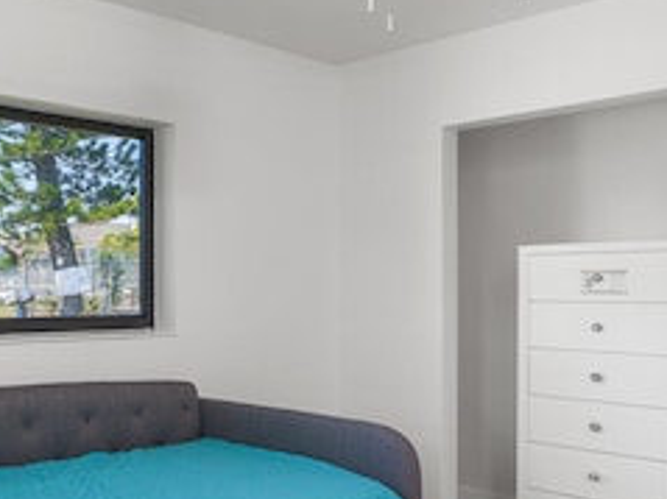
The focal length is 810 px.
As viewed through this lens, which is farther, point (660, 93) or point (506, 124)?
point (506, 124)

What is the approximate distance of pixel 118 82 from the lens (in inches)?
128

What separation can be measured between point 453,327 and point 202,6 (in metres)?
1.88

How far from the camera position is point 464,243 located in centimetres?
470

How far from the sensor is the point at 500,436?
4529mm

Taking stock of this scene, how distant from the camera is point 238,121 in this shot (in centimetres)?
379

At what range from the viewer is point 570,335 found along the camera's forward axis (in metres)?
3.80

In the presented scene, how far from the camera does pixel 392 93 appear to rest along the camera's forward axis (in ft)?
13.7

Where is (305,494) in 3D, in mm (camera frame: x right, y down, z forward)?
(-95, 740, 2448)

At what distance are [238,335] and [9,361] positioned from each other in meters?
1.18

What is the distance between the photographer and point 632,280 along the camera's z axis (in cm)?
365

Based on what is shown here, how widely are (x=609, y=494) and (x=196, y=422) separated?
1.74 m

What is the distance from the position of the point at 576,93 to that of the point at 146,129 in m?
1.78

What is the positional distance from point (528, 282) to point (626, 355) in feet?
1.66

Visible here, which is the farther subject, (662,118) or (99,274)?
(662,118)

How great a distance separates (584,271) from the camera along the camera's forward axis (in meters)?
3.77

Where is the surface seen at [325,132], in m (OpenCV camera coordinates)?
(-0.07, -0.59, 4.27)

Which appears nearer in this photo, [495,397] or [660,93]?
[660,93]

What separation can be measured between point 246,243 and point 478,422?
66.7 inches

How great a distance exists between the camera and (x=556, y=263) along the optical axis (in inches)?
151

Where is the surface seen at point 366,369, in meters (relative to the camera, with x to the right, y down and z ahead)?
(0.14, 0.61, 4.17)
